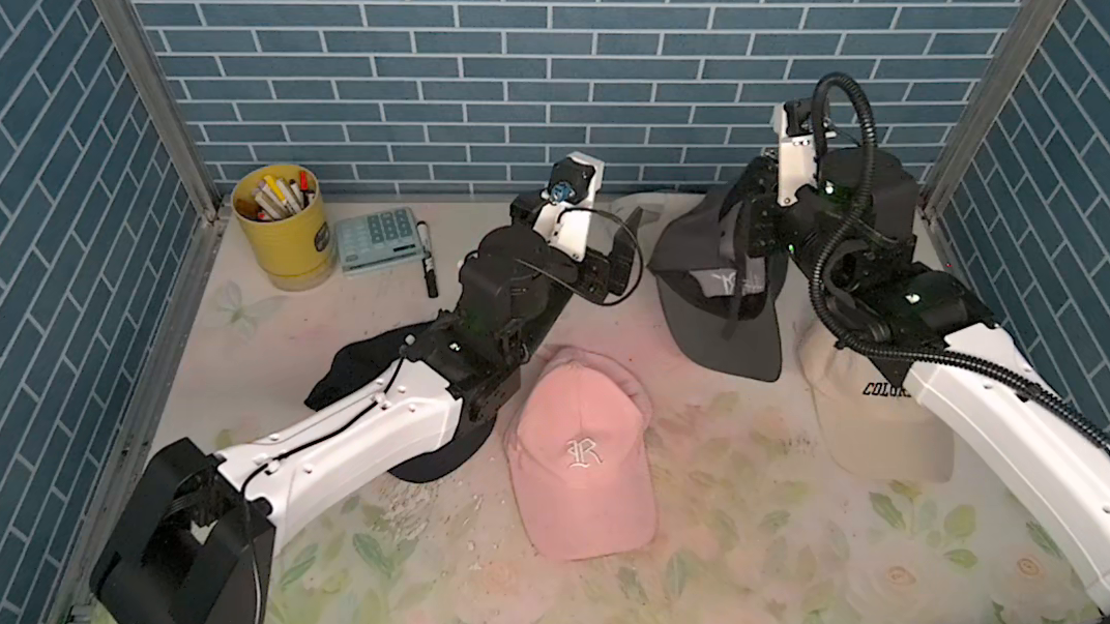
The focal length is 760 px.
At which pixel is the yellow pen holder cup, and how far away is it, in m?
(285, 225), 1.003 m
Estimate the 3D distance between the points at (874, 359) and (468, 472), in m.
0.537
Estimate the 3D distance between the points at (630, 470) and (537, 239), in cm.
40.9
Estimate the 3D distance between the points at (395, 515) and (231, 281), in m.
0.456
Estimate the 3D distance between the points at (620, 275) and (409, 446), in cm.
26.1
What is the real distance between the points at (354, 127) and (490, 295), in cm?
68.5
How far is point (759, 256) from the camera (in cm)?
69.9
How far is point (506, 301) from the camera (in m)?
0.595
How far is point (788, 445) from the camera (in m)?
0.964
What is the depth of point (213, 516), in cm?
48.7
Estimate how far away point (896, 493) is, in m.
0.929
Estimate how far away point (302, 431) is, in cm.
50.9
